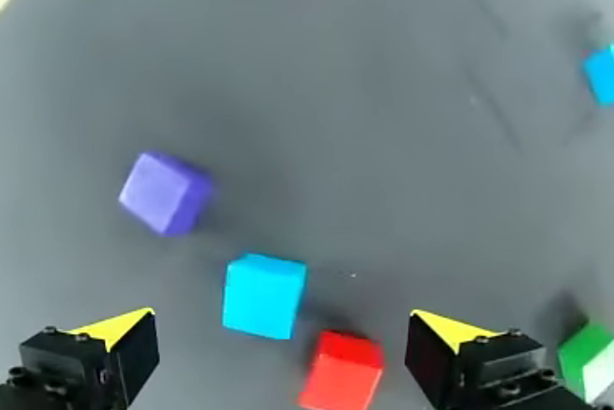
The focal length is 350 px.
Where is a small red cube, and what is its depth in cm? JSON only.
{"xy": [348, 366], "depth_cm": 13.2}
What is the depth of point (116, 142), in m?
0.184
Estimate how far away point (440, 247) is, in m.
0.156
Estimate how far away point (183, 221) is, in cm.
15.9
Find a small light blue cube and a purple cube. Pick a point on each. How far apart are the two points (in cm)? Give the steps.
Small light blue cube: pixel (262, 287), depth ≈ 13.8 cm
Purple cube: pixel (163, 193), depth ≈ 14.8 cm
Difference across the image ≈ 5.9 cm
Depth difference = 14.8 - 13.8 = 1.0 cm
Total distance = √(difference across the image² + depth difference²) = √(5.9² + 1.0²) = 6.0 cm
